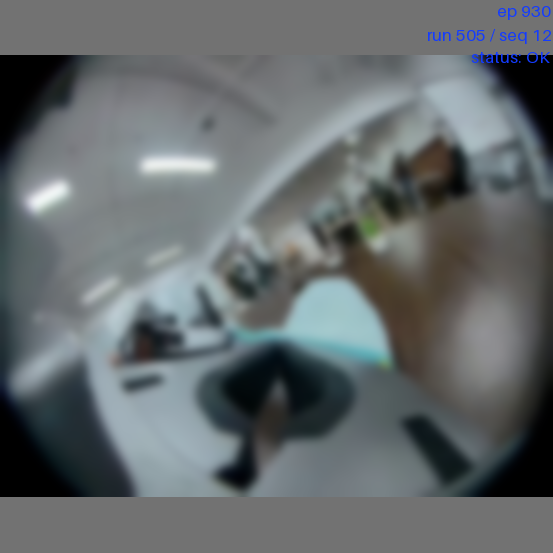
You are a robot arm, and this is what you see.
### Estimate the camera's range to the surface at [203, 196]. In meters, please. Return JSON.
{"answer_m": 3.08}

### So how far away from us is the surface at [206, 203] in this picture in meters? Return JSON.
{"answer_m": 3.44}

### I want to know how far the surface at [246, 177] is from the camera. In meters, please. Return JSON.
{"answer_m": 2.65}

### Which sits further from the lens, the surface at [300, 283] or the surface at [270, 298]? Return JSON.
{"answer": "surface at [270, 298]"}

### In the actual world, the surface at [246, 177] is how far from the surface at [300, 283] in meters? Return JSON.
{"answer_m": 3.37}

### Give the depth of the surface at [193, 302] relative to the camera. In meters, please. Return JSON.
{"answer_m": 4.29}

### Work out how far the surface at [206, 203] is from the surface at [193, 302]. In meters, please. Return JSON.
{"answer_m": 3.48}

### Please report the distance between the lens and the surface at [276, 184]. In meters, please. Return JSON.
{"answer_m": 2.46}

